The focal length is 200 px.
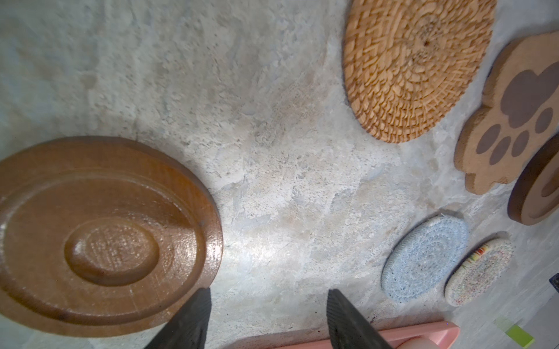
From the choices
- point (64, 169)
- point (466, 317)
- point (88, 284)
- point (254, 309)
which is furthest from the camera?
point (466, 317)

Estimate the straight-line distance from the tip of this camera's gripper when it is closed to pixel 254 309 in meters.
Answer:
0.082

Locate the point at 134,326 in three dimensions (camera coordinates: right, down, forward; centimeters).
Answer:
(-8.4, 8.1, 12.1)

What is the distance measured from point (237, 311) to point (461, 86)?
0.735 feet

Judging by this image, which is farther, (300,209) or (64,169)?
(300,209)

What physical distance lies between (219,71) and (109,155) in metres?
0.060

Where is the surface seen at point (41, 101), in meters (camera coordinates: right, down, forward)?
(-0.092, -0.032, 0.079)

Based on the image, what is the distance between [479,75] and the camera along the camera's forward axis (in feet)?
0.470

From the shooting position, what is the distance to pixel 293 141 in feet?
0.388

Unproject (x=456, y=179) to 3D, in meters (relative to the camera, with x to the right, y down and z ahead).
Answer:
(0.173, -0.005, 0.181)

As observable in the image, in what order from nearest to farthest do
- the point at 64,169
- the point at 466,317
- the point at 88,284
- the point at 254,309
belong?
the point at 64,169 → the point at 88,284 → the point at 254,309 → the point at 466,317

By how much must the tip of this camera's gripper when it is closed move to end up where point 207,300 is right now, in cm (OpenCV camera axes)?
(-2.7, -0.4, -0.8)

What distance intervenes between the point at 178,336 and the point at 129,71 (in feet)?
0.323

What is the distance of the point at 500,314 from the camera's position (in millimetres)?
387

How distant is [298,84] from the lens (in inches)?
4.21

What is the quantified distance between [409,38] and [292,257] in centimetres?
15.1

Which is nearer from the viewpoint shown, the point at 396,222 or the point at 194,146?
the point at 194,146

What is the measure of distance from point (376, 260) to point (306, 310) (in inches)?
3.18

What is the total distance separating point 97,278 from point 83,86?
9.0cm

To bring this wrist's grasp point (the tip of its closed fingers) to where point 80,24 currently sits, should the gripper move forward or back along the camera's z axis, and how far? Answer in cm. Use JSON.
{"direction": "back", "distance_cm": 2.0}

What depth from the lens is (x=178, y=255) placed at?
113mm

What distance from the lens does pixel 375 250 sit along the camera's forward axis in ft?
0.598

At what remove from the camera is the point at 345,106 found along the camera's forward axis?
0.120 m

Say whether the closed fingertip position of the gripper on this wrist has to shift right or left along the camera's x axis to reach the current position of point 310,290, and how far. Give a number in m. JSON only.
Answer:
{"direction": "right", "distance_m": 0.037}

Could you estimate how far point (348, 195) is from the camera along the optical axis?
147mm

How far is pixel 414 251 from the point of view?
193mm

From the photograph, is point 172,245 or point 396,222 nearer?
point 172,245
